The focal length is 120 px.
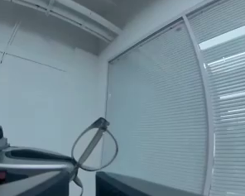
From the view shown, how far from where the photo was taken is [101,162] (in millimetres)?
1363

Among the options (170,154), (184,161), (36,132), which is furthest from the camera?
(36,132)

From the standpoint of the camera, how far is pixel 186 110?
3.084 ft

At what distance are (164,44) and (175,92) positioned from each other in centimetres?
49.3

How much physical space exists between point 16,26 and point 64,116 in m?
1.451

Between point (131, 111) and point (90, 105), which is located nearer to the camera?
point (131, 111)

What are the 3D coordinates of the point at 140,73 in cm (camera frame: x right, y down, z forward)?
(19.4, -25.3, 134.0)

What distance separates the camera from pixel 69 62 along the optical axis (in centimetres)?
166.9

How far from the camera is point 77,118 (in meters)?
1.521

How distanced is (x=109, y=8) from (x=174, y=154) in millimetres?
2404

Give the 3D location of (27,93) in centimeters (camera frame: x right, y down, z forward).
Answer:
(-106.6, -8.3, 115.6)

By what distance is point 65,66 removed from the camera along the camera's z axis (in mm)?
1610

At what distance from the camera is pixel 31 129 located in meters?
1.093

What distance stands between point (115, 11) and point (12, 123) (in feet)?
7.553

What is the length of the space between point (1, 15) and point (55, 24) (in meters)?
0.854

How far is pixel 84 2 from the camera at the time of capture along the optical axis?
1.919m

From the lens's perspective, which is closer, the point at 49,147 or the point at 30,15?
the point at 49,147

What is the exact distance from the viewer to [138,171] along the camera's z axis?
40.65 inches

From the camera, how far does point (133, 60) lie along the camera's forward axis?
1461 millimetres

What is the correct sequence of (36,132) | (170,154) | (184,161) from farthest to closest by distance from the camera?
(36,132), (170,154), (184,161)

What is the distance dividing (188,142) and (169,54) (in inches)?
29.34

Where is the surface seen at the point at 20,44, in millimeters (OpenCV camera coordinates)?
(-1247, -760, 1202)
